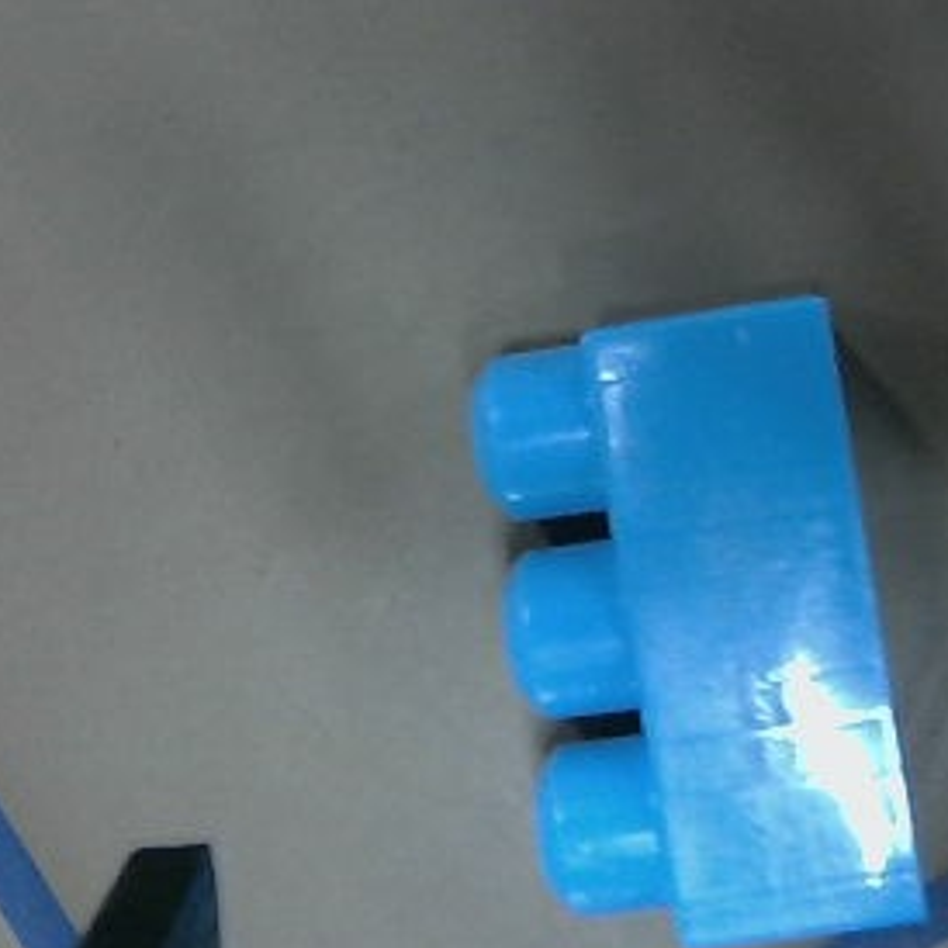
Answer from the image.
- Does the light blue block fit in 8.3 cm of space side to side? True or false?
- true
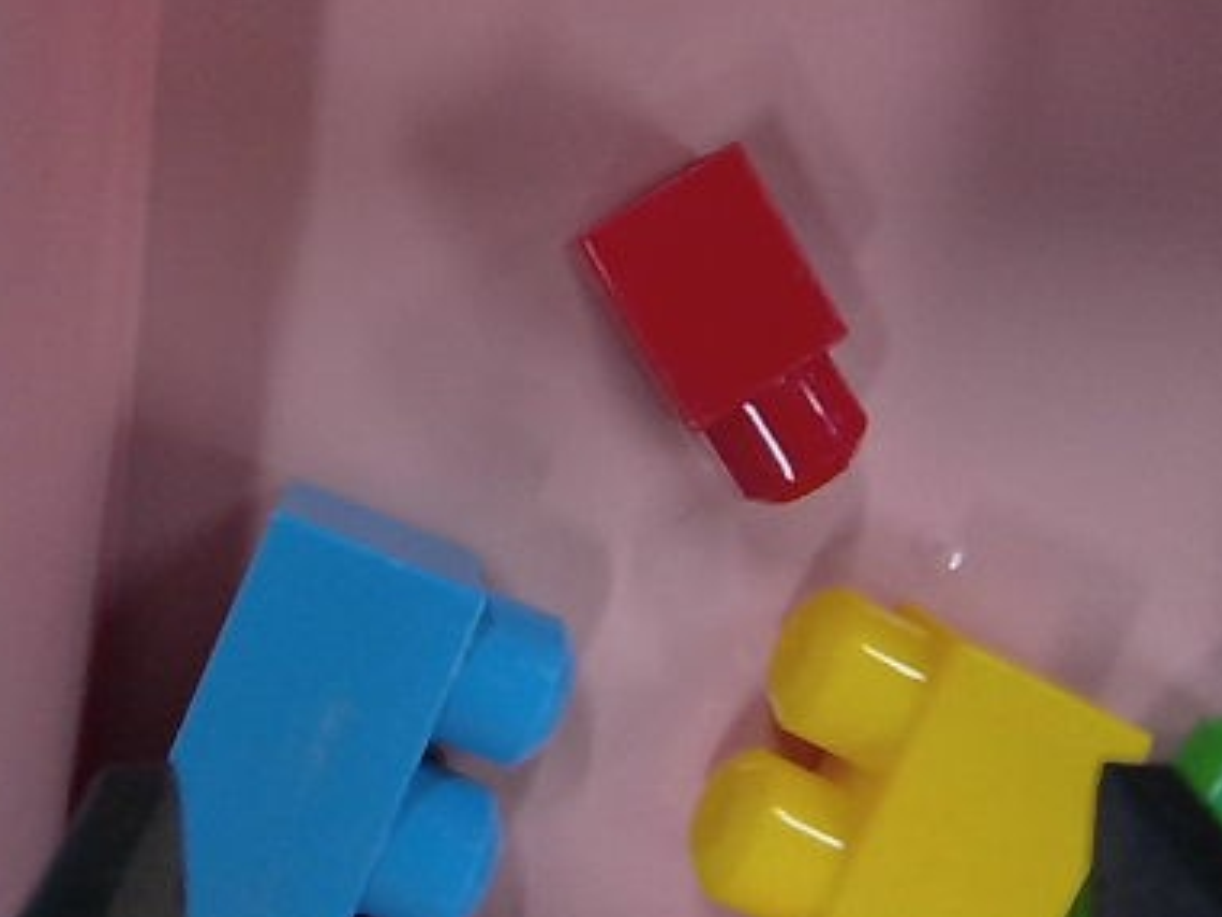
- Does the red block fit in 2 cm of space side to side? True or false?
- false
